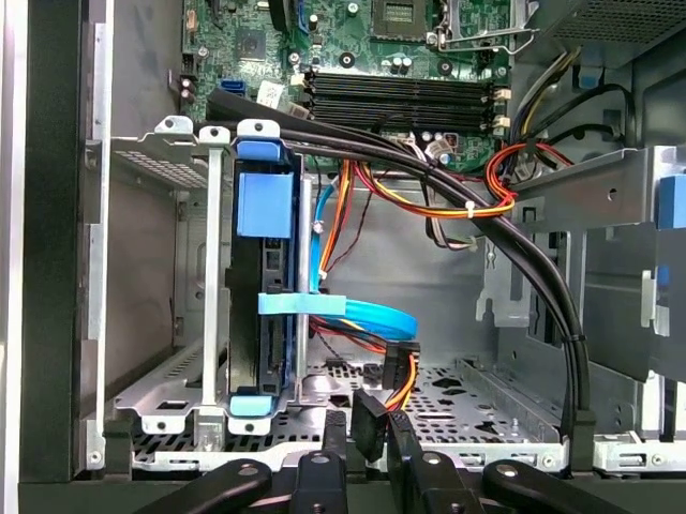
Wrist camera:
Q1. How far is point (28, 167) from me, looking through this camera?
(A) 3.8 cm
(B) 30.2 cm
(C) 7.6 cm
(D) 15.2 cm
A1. (D) 15.2 cm

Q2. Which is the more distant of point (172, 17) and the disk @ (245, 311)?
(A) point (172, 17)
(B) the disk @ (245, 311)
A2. (A) point (172, 17)

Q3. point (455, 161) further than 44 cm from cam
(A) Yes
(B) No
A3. (B) No

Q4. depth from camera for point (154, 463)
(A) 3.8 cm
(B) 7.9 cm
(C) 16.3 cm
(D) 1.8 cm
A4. (C) 16.3 cm

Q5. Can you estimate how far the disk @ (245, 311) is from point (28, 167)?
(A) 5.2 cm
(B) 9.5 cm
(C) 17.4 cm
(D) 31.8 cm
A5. (B) 9.5 cm

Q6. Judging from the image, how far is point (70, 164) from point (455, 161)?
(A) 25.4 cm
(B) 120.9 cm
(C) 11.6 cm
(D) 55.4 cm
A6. (A) 25.4 cm

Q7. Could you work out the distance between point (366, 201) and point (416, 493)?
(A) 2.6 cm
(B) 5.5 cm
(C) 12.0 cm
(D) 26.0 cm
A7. (D) 26.0 cm

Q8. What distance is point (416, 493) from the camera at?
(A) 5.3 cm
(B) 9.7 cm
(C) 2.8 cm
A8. (B) 9.7 cm

